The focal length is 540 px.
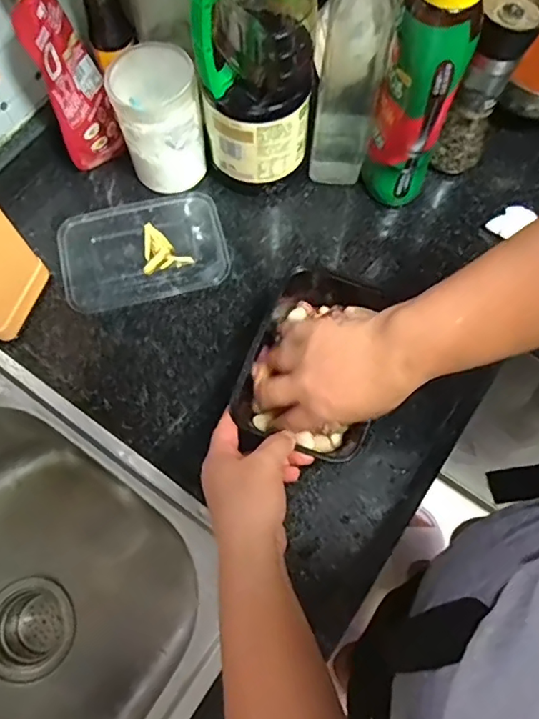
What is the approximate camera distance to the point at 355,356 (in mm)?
382

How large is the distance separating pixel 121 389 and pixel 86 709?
16.76 inches

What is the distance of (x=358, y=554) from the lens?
1.538ft

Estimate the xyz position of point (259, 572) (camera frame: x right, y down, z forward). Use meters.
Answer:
(-0.006, 0.134, 0.341)

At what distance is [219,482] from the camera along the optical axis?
0.390m

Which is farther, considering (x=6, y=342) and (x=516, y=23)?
(x=6, y=342)

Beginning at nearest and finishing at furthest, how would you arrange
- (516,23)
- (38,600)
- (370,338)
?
(370,338) < (516,23) < (38,600)

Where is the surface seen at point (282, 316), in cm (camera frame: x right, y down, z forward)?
(1.3, -4.2, 53.2)

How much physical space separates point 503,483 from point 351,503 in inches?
6.22

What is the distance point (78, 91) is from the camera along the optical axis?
0.549 meters

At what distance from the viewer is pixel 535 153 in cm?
63.0

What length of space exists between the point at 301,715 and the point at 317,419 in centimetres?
19.0

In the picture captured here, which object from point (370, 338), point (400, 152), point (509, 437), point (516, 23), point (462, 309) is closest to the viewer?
point (462, 309)

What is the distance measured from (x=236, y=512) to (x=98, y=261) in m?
0.333

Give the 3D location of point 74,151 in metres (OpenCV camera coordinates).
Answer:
(-0.205, -0.219, 0.573)

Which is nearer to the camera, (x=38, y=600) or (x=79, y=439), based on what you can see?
(x=79, y=439)

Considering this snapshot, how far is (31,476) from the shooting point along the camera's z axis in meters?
0.683

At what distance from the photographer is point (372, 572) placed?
463 mm

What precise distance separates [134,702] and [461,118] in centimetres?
71.1

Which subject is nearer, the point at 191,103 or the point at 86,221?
the point at 191,103

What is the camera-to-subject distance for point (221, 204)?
0.599 meters

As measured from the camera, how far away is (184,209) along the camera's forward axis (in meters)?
0.595

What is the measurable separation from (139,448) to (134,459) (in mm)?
11
